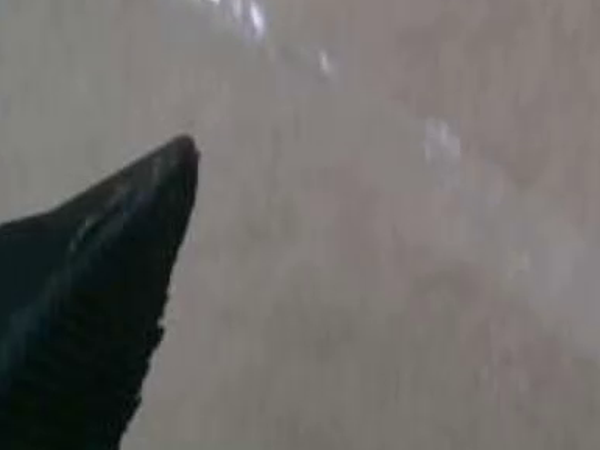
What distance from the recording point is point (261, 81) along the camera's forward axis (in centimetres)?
42.0

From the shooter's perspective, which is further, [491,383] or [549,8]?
[549,8]

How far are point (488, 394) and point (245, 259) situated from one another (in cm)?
12.2

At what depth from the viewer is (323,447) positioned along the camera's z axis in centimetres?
32.2

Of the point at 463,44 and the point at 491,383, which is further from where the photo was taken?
the point at 463,44

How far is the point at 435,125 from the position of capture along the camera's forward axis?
39.6 cm

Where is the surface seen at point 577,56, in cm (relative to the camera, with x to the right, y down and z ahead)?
(15.7, -7.1, 40.9)

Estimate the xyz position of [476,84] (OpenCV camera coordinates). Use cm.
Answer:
(9.6, -5.7, 40.6)

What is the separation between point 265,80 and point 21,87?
0.126m

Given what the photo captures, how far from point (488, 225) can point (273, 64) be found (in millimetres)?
138

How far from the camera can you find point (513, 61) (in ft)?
1.350

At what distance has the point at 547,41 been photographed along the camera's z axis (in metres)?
0.417

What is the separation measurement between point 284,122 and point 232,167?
1.27 inches

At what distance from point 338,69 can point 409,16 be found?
51mm

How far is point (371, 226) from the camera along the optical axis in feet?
1.216

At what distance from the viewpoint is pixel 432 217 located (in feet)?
1.212

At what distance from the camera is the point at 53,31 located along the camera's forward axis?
1.474 ft

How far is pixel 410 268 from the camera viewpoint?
0.357 m

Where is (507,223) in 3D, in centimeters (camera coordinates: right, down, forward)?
(10.1, 0.0, 36.3)

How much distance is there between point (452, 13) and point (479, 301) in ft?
0.482
